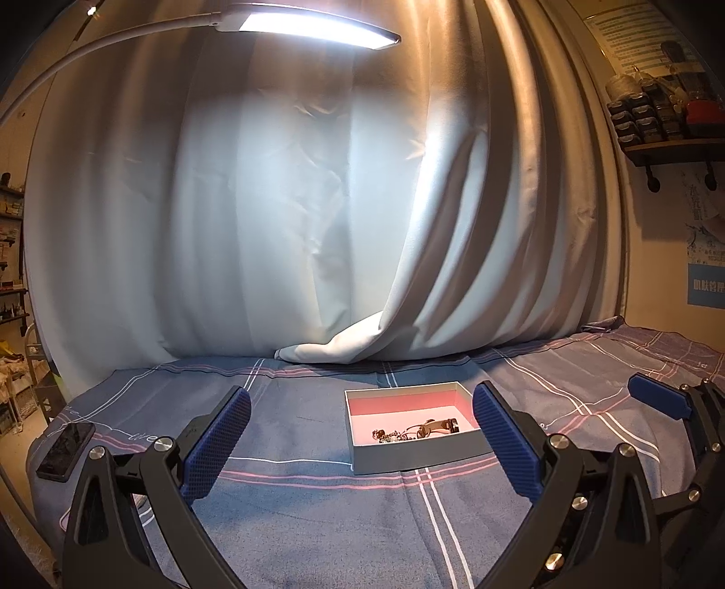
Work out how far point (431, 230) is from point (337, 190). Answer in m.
roughly 0.217 m
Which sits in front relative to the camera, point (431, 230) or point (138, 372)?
point (431, 230)
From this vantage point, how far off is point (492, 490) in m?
roughly 0.243 m
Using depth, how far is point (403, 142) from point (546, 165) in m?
roughly 0.403 m
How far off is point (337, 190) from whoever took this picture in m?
roughly 0.537 m
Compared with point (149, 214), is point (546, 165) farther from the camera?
yep
